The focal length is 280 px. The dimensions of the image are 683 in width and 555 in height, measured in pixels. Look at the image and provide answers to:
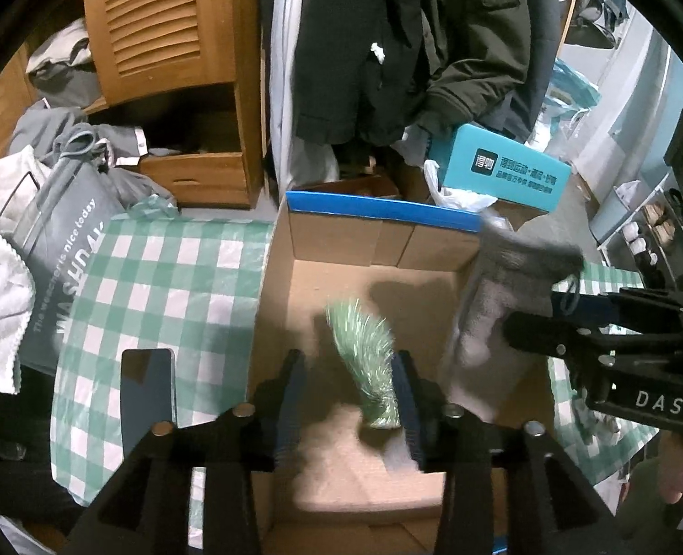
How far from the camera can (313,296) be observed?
1.032 ft

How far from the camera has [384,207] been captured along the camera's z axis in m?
0.250

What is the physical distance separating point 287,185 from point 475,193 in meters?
0.451

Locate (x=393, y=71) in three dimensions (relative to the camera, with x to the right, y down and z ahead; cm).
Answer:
(9.2, -37.6, 40.4)

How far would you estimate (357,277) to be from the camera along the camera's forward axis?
33.1 cm

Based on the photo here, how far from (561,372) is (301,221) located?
41.1cm

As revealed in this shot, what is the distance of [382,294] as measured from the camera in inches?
12.76

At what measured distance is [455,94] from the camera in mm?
390

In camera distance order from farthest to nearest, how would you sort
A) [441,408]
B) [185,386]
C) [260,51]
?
[260,51] → [185,386] → [441,408]

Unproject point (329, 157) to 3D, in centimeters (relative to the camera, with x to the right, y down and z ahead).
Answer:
(-3.5, -34.3, 75.0)

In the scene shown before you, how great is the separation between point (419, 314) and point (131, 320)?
1.166 ft

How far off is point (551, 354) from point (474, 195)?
1.619 feet

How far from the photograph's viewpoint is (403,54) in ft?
1.227

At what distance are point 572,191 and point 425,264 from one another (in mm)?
1652

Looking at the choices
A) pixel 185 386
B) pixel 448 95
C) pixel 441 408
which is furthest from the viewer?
pixel 448 95

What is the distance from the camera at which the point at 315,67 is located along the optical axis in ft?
1.254

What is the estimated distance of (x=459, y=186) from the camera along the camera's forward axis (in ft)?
1.657

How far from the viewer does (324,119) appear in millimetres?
452

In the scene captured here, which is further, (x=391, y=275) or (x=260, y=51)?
(x=260, y=51)

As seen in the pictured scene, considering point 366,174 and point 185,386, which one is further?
point 366,174

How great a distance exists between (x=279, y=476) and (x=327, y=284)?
0.216m

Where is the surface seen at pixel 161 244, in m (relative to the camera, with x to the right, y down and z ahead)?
(-0.244, -0.046, 0.323)

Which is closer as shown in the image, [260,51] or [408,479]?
[408,479]
